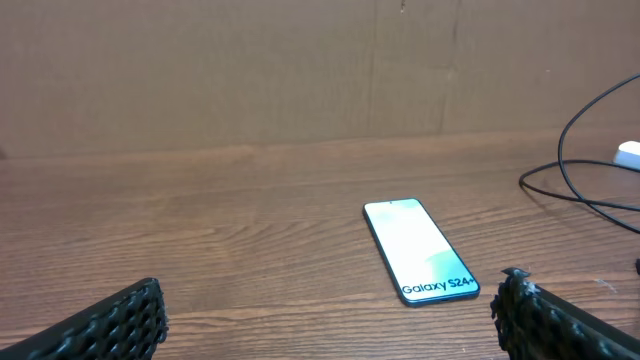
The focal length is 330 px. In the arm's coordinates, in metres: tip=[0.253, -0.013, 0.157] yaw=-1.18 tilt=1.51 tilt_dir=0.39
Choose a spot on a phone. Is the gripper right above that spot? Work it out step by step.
Phone: at (432, 276)
Spot straight below the gripper: below the picture
Gap right in the picture ≈ 0.108 m
Gap up in the picture ≈ 0.161 m
Picture right, in the arm's axes = (cos(yaw), sin(yaw)) = (cos(-1.18), sin(-1.18)) = (0.381, -0.925)
Picture up, in the arm's axes = (-sin(yaw), cos(yaw)) = (0.925, 0.381)
Move = gap right × picture right + gap up × picture up = 0.108 × (0.381, -0.925) + 0.161 × (0.925, 0.381) = (0.190, -0.039) m
Goal = tip + move = (0.253, -0.013) + (0.190, -0.039) = (0.443, -0.052) m
Length of the move = √(0.190² + (-0.039)²) = 0.194 m
Lined up (within 0.02 m)? 0.194 ≥ 0.02, so no
